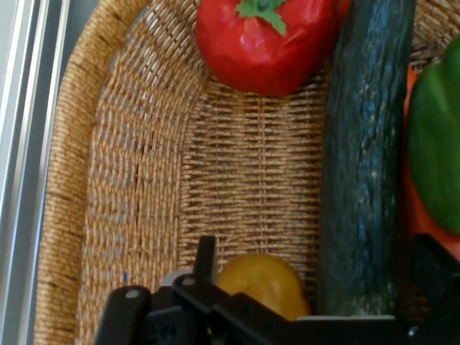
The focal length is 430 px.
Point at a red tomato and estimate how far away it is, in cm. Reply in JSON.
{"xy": [259, 43], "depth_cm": 21.9}
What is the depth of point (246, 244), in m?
0.256
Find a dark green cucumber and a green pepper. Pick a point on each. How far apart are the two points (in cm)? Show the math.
Dark green cucumber: at (359, 179), depth: about 19.4 cm
Green pepper: at (439, 144), depth: about 17.4 cm
Gap in the image plane: about 2.9 cm
Depth gap = 19.4 - 17.4 = 2.0 cm
Distance = sqrt(gap in the image plane^2 + depth gap^2) = sqrt(2.9^2 + 2.0^2) = 3.5 cm
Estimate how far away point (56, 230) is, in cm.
21.6
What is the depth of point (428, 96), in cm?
18.3
